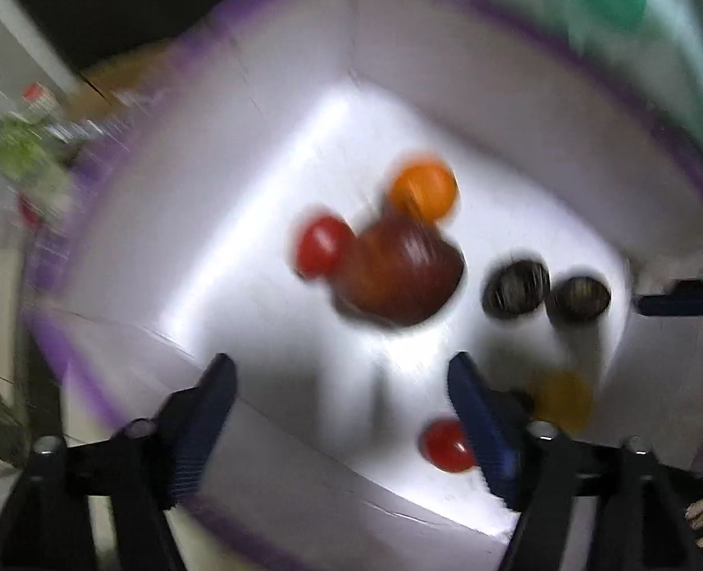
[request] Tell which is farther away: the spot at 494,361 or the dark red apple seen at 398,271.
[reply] The spot at 494,361 is more distant.
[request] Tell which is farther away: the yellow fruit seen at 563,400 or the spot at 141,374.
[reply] The yellow fruit seen at 563,400 is more distant.
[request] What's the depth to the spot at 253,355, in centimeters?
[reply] About 18.9 centimeters.
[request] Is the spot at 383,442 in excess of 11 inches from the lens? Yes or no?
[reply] No.
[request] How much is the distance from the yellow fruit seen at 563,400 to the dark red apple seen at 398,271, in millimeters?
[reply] The distance is about 125 millimeters.
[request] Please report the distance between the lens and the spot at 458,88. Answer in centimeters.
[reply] The spot at 458,88 sits about 18.3 centimeters away.
